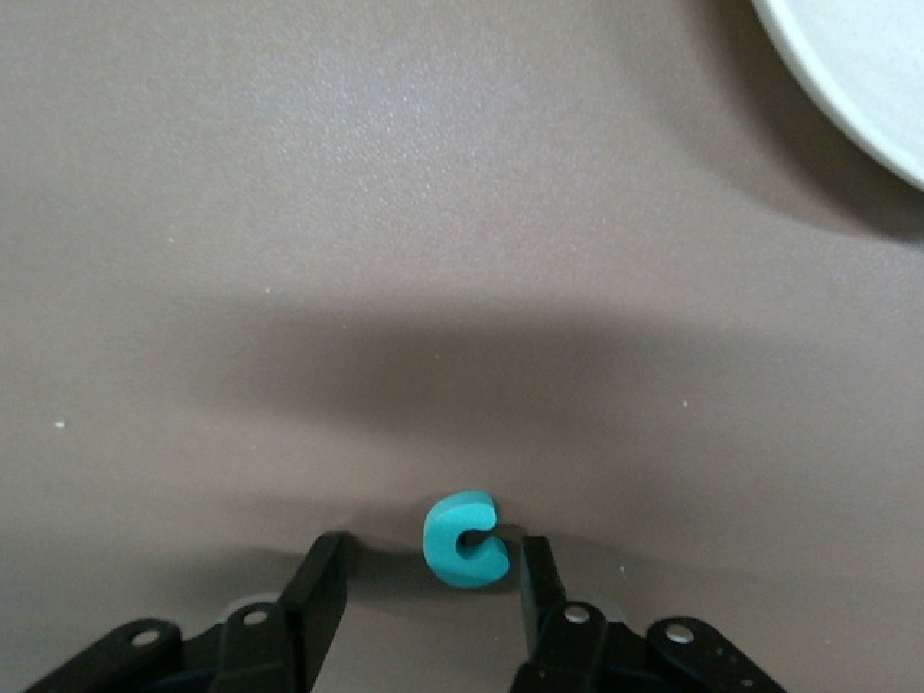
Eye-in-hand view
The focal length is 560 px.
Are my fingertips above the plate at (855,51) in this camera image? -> no
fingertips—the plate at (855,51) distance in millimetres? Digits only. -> 171
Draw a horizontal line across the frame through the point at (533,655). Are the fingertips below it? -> no
